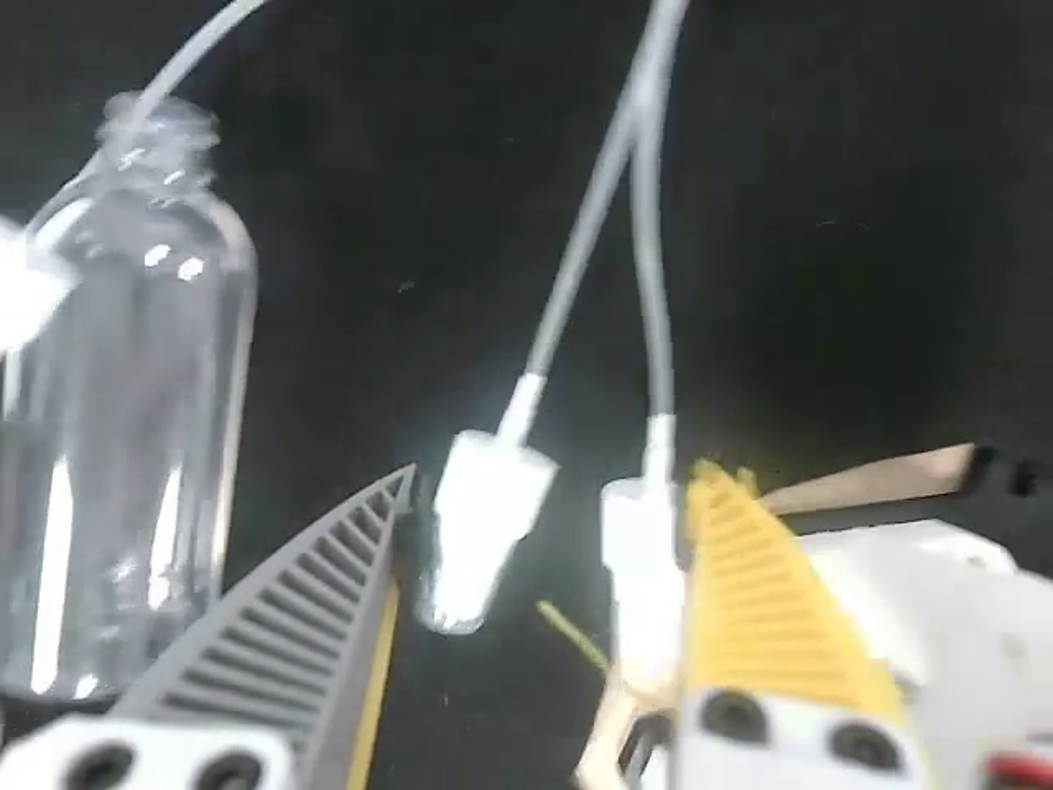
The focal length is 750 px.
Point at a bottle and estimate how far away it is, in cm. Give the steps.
Position in the image: (122, 399)
Endpoints: (85, 700), (156, 110)
Size in pixels = √((156 - 85)² + (700 - 110)²) = 594 px
Real size ≈ 14.7 cm
Distance = focal length × real size / size in pixels = 750 × 14.7 / 594 = 18.6 cm
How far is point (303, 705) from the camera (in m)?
0.083
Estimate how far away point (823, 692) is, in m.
0.082
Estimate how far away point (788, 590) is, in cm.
9.9
